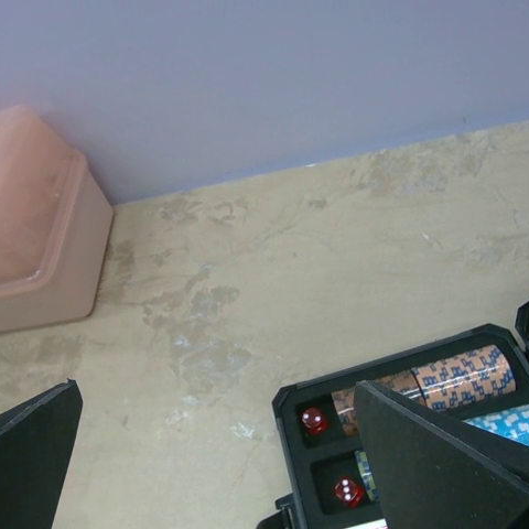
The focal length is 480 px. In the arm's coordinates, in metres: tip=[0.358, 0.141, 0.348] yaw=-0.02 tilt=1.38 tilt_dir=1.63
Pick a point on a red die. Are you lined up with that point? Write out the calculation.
Red die: pixel (351, 493)
Where the gripper would land if lowered straight down: below the image
Error right in the image ≈ 0.000 m
Error up in the image ≈ 0.023 m
Image right, in the arm's axes = (cos(yaw), sin(yaw)) = (cos(-0.02), sin(-0.02)) = (1.000, -0.020)
Image up, in the arm's axes = (-sin(yaw), cos(yaw)) = (0.020, 1.000)
Move = error right * image right + error up * image up = 0.000 * (1.000, -0.020) + 0.023 * (0.020, 1.000) = (0.000, 0.023) m
New position = tip + move = (0.358, 0.141) + (0.000, 0.023) = (0.358, 0.164) m
Distance to move = sqrt(0.000^2 + 0.023^2) = 0.023 m
Lined up (within 0.02 m)? 0.023 >= 0.02, so no
